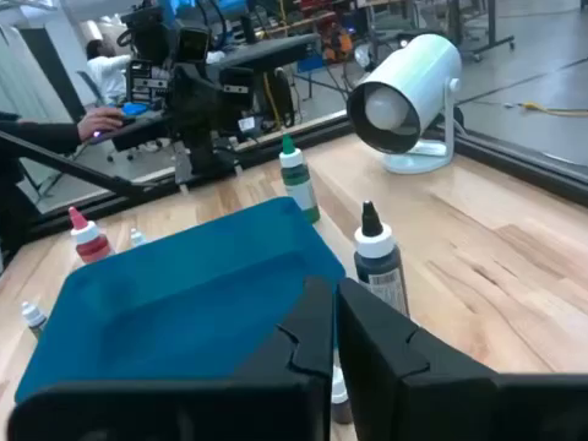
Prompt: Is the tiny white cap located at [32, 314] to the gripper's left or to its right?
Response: left

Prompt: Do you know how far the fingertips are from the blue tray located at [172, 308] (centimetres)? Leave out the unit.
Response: 36.6

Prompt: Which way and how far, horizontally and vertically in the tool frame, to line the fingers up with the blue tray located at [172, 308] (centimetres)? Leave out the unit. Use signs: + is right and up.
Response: (-14.5, -18.6)

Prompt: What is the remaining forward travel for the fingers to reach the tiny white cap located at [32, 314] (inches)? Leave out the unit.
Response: 10.6

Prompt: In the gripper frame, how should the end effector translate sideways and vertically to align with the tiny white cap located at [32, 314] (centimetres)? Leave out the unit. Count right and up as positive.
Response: (-29.5, -18.8)

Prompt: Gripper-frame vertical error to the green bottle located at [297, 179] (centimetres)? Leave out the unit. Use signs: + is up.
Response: -6.6

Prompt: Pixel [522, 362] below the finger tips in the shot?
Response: yes

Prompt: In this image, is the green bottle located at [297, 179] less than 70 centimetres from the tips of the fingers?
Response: yes

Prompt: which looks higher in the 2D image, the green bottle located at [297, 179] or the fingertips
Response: the green bottle located at [297, 179]

